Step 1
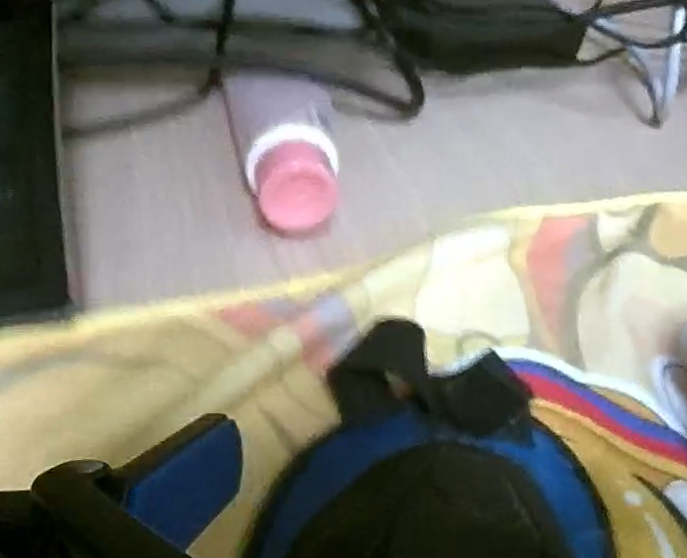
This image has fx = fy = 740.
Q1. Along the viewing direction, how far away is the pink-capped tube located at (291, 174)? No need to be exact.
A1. 0.25 m.

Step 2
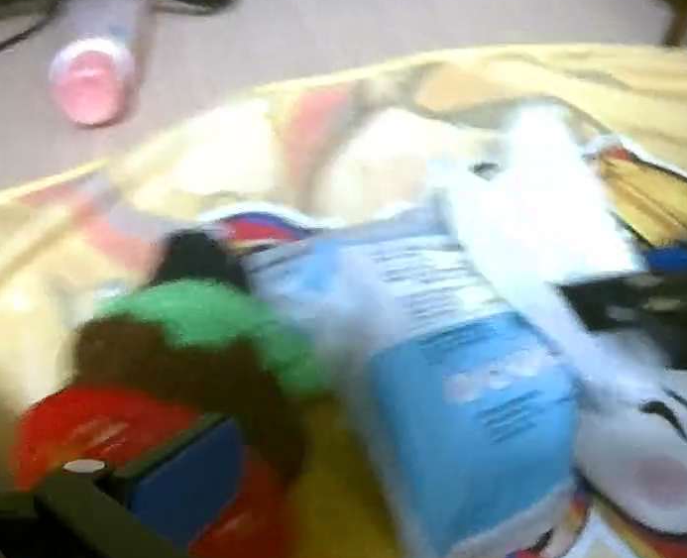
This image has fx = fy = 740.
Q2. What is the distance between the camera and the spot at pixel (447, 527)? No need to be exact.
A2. 0.19 m.

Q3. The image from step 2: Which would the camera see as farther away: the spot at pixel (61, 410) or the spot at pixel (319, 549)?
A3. The spot at pixel (319, 549).

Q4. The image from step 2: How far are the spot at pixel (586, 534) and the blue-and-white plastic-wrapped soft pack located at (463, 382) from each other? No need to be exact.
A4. 0.07 m.

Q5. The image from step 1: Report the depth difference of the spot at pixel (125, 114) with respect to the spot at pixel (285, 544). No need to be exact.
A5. 0.13 m.

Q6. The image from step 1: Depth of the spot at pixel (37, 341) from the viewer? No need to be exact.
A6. 0.20 m.

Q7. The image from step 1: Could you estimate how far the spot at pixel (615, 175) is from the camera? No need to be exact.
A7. 0.34 m.

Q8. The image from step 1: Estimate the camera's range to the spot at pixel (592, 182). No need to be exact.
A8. 0.33 m.

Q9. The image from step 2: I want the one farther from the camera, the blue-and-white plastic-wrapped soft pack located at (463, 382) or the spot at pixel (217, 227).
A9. The spot at pixel (217, 227).

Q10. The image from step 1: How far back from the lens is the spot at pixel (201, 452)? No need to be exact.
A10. 0.14 m.

